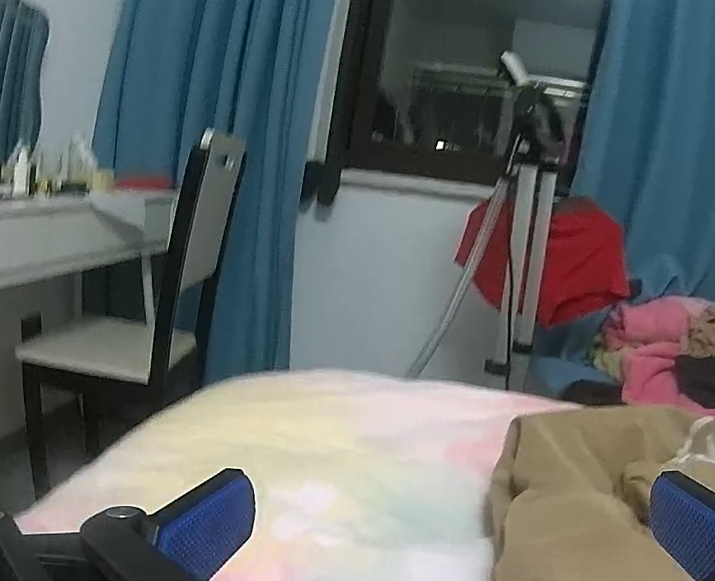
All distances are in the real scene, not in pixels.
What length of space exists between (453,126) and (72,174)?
114.2cm

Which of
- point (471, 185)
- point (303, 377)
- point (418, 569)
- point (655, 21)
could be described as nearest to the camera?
point (418, 569)

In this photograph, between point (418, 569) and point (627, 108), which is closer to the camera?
point (418, 569)

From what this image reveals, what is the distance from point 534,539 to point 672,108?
1.45m

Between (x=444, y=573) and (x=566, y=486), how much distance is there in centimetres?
9.5

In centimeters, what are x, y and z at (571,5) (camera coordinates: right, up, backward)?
(62.1, 88.2, -165.3)

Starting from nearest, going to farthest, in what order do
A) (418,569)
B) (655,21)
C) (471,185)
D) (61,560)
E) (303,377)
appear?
(61,560), (418,569), (303,377), (655,21), (471,185)

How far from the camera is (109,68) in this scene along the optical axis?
73.34 inches

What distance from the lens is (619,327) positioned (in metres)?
1.36

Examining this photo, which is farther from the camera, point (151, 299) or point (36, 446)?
point (151, 299)

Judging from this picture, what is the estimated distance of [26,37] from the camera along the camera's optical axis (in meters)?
1.42

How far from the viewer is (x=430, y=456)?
50.5 centimetres

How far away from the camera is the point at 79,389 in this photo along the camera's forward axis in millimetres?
1346

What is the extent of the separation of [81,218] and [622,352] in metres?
1.29

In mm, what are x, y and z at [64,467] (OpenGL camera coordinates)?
(-850, -486, -1564)

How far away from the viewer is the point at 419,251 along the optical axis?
1780 mm

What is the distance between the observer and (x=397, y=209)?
178.8 centimetres

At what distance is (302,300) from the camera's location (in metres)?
1.90

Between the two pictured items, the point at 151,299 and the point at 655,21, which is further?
the point at 151,299

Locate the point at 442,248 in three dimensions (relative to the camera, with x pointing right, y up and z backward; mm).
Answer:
(243, 122, -1760)

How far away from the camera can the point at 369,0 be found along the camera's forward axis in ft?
5.99

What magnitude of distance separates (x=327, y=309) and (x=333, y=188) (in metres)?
0.36

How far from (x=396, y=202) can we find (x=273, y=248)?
15.01 inches
